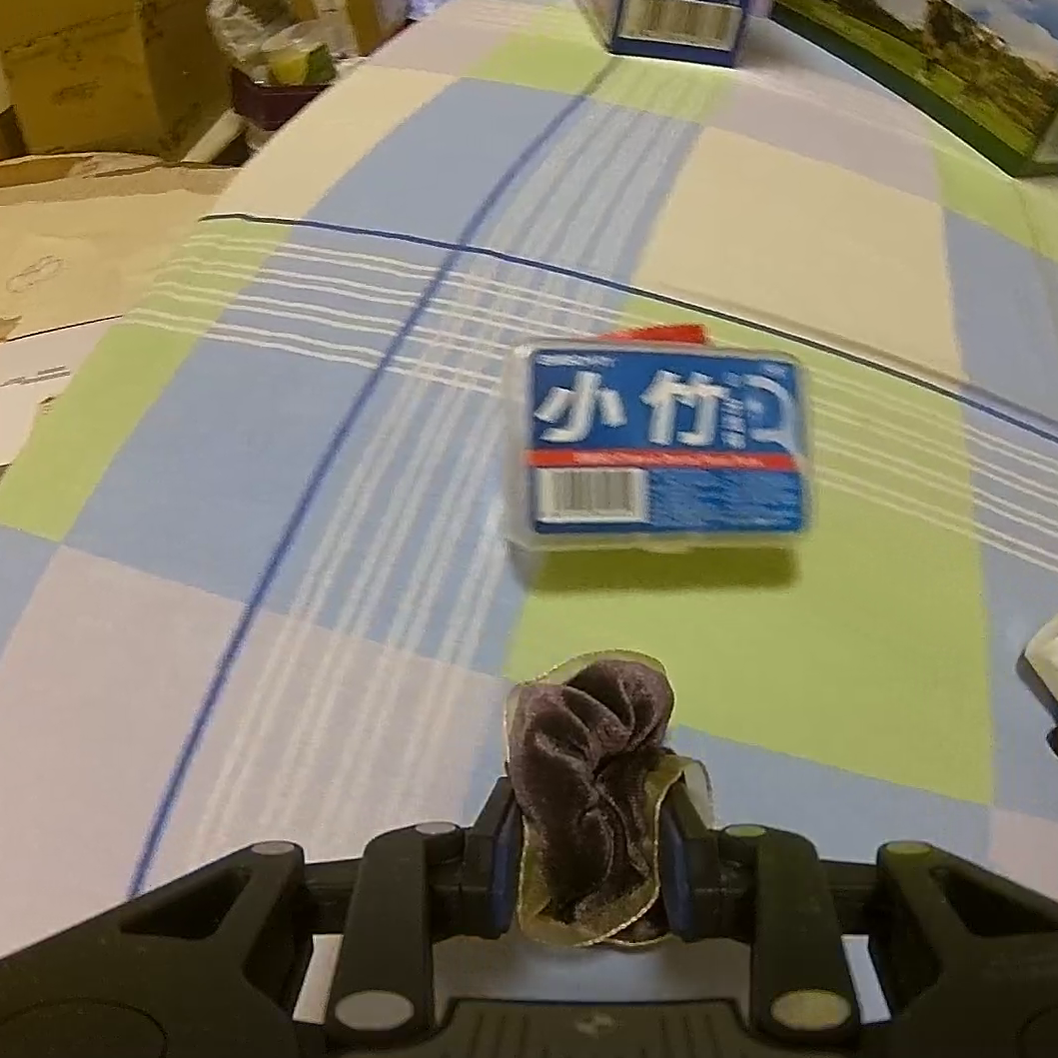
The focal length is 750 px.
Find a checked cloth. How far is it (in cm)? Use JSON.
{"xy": [212, 681], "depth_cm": 18.2}
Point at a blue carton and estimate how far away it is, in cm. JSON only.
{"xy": [673, 18], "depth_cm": 36.6}
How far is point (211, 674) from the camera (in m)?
0.183
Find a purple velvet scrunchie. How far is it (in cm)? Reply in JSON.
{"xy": [592, 762], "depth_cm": 14.4}
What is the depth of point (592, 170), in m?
0.315
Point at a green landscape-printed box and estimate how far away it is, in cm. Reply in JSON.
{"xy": [981, 75], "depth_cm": 37.4}
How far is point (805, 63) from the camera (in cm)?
43.9
